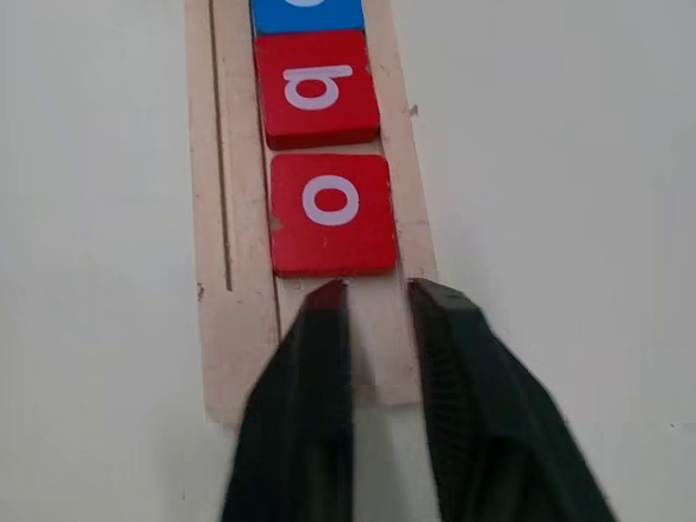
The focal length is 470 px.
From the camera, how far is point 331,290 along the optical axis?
9.7 cm

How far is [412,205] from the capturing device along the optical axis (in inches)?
4.70

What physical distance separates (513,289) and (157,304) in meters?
0.094

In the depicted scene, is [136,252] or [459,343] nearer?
[459,343]

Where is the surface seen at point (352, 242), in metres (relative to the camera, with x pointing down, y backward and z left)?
(-0.004, -0.107, -0.001)

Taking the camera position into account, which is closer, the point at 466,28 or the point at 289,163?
the point at 289,163

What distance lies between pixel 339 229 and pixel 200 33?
6.7 cm

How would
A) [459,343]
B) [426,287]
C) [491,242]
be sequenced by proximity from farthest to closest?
1. [491,242]
2. [426,287]
3. [459,343]

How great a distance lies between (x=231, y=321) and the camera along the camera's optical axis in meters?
0.105

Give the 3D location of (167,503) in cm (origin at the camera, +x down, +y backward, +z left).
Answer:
(5.6, -10.8, 4.2)

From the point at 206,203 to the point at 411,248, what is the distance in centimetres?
5.1

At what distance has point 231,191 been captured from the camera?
4.42 inches

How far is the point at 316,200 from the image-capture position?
4.28 inches

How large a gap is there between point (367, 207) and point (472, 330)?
0.143 feet

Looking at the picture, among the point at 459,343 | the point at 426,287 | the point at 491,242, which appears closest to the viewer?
the point at 459,343

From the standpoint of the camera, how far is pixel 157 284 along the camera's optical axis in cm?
11.8

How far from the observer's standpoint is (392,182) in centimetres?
11.9

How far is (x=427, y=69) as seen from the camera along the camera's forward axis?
141 mm

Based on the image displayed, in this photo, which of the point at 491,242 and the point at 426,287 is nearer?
the point at 426,287

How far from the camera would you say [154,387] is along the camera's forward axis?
0.113m

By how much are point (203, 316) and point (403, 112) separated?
0.074 m

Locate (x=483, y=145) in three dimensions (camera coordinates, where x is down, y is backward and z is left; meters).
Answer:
(-0.034, -0.138, -0.039)

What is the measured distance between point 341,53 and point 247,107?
0.091 feet
